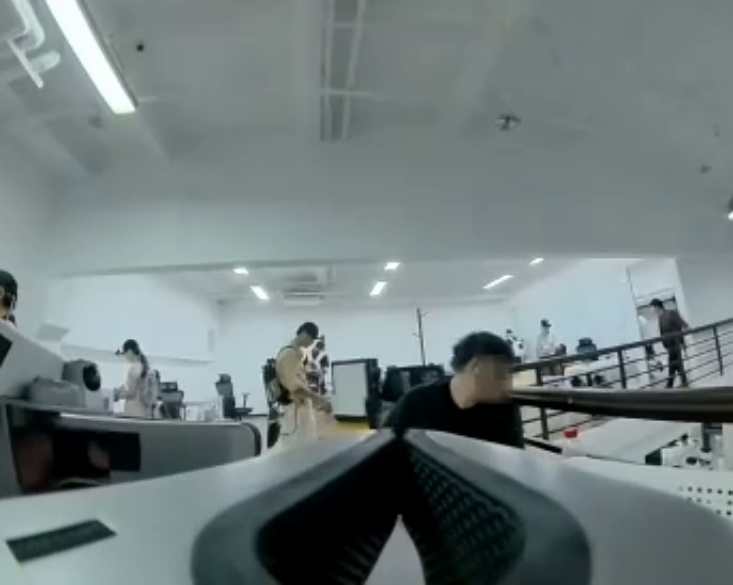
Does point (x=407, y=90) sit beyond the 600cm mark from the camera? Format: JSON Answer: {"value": false}
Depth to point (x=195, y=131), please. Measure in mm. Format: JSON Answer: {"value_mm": 2709}
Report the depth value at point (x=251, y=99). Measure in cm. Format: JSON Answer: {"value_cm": 244.0}
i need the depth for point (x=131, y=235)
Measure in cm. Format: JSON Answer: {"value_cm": 268.5}
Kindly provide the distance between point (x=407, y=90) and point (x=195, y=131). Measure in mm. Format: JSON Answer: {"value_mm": 2013}
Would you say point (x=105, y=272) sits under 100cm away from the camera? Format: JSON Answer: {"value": false}
